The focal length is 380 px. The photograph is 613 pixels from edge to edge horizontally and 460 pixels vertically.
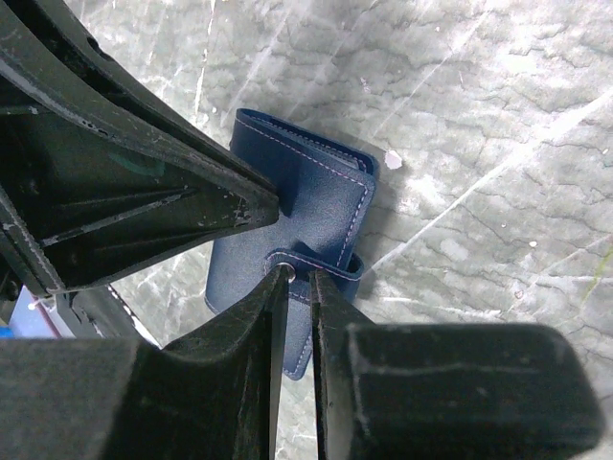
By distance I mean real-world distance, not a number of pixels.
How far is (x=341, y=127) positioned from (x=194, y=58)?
9.8cm

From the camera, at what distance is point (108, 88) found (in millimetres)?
115

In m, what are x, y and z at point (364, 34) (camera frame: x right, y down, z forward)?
(0.019, -0.070, 0.137)

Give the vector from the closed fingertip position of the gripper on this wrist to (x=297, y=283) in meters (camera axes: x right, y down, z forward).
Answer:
(-0.004, 0.007, 0.012)

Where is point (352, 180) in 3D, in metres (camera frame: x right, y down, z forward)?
(0.014, -0.017, 0.136)

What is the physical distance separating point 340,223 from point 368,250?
0.075ft

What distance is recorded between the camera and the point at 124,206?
0.413 ft

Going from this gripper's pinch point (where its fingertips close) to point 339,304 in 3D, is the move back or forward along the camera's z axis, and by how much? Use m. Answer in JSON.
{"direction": "back", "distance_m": 0.048}

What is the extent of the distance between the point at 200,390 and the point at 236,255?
0.444 ft

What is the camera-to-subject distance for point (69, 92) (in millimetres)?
95

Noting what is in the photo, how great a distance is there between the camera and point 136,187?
0.415ft

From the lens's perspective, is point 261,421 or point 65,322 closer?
point 261,421

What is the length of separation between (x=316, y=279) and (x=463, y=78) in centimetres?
8.1

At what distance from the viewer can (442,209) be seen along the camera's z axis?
0.443 feet

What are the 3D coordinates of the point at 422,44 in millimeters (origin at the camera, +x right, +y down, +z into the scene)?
(37, -61, 126)

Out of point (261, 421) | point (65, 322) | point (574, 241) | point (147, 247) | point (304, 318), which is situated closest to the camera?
point (261, 421)

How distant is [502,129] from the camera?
0.117 m

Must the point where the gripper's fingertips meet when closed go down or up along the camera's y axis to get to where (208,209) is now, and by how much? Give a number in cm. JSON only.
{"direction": "up", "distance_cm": 2.4}

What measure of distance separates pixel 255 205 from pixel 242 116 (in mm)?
44

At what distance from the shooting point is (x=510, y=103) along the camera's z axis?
114 mm

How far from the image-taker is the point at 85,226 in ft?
0.399

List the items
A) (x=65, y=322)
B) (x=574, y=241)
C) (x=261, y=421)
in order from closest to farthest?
(x=261, y=421), (x=574, y=241), (x=65, y=322)

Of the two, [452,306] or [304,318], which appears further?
[304,318]

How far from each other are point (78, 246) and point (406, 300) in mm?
124

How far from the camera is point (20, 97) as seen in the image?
9.4cm

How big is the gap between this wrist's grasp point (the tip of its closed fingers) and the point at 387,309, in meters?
0.040

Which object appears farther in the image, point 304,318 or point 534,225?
point 304,318
